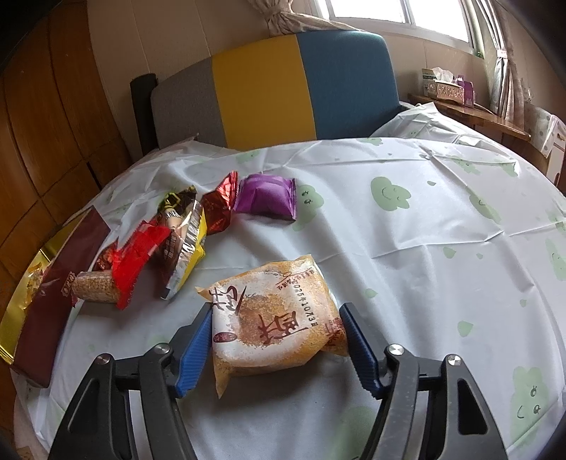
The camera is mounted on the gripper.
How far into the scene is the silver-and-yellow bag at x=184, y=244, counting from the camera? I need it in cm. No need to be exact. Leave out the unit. 15
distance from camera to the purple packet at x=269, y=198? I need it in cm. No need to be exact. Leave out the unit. 20
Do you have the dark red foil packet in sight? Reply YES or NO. YES
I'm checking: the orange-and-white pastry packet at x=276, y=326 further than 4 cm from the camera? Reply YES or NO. YES
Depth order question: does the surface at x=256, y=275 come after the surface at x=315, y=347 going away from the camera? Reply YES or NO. YES
